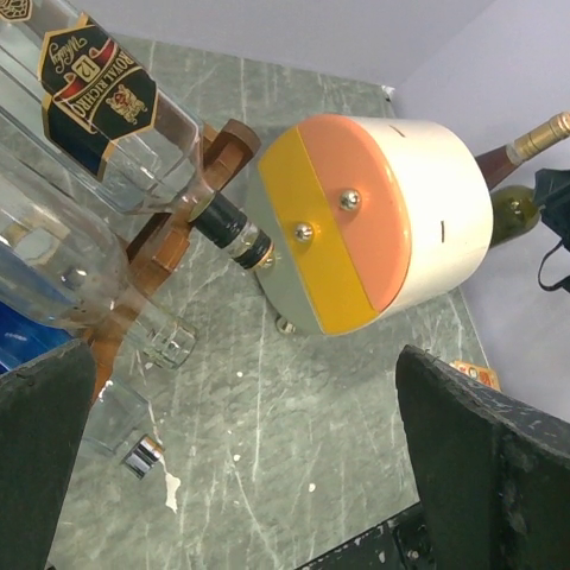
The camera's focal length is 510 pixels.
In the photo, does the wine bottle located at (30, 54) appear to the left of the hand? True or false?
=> True.
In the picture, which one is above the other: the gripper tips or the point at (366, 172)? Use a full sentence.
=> The point at (366, 172) appears above the gripper tips in the picture.
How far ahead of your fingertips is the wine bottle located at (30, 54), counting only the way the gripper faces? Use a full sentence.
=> Looking down the gripper's axis, the fingertips are behind the wine bottle located at (30, 54) by 179 millimetres.
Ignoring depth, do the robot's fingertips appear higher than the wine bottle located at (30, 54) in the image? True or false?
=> False.
